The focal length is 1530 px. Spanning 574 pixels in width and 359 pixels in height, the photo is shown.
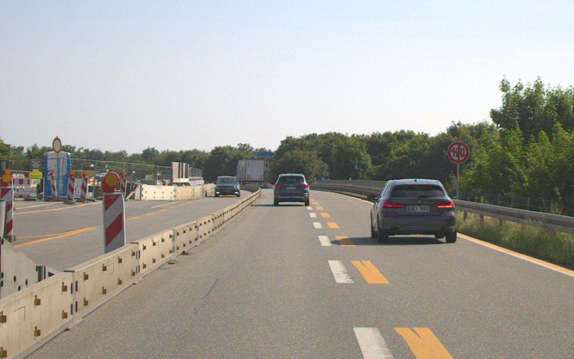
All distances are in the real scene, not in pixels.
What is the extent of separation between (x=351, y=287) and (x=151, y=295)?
2.85 metres

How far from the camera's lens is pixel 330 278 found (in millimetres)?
22066

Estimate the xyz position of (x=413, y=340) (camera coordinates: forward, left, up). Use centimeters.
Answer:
(1413, -117, -148)

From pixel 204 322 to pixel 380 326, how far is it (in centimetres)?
180

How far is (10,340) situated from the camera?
1127 cm

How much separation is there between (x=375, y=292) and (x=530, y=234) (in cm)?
1352

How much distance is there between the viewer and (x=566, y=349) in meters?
13.5

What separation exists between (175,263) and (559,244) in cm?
821

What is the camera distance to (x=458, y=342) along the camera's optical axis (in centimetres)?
1401

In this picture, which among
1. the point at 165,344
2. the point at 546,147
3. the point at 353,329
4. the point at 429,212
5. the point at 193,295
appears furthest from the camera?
the point at 546,147

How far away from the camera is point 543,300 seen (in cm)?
1866

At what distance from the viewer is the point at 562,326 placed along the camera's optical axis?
15441 millimetres

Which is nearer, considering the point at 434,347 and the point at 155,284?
the point at 434,347

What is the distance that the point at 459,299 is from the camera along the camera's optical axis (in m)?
18.6

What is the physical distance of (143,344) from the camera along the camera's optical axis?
44.6ft

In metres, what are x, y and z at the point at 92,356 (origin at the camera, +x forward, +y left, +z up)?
(12.81, 1.62, -1.46)

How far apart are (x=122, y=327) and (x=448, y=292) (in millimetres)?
5925

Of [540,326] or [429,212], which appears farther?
[429,212]

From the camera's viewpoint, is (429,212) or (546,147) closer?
(429,212)

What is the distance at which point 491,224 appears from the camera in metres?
39.3

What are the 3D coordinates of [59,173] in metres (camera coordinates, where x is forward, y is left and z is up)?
(71.58, 10.58, 0.29)

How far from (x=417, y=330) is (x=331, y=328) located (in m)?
0.84

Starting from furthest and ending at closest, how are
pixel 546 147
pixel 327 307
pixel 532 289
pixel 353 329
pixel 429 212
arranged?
1. pixel 546 147
2. pixel 429 212
3. pixel 532 289
4. pixel 327 307
5. pixel 353 329
